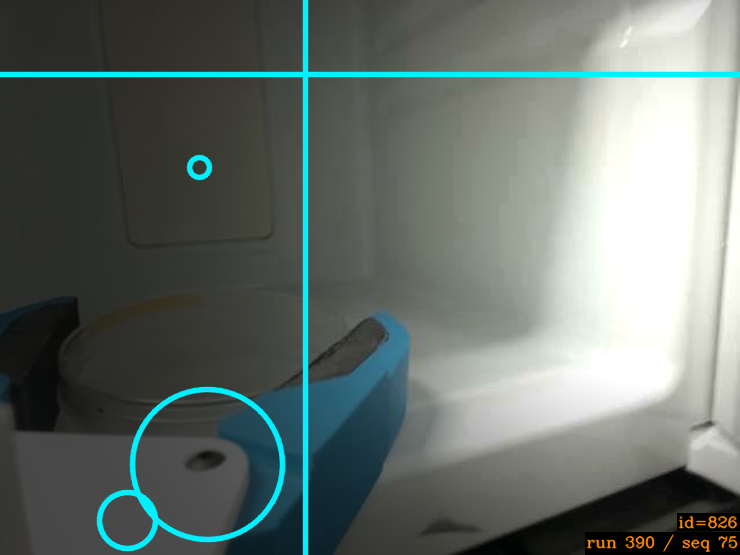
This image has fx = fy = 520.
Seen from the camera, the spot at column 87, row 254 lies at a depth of 0.32 m.
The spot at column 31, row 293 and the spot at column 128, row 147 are 0.10 m apart.
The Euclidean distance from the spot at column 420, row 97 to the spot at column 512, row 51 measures 0.08 m.
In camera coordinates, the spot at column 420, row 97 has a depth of 0.31 m.
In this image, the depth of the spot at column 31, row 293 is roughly 0.31 m.
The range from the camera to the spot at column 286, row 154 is 0.35 m.
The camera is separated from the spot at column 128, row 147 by 0.32 m.
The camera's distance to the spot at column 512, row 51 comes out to 0.23 m.
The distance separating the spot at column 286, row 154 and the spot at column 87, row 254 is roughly 0.14 m.
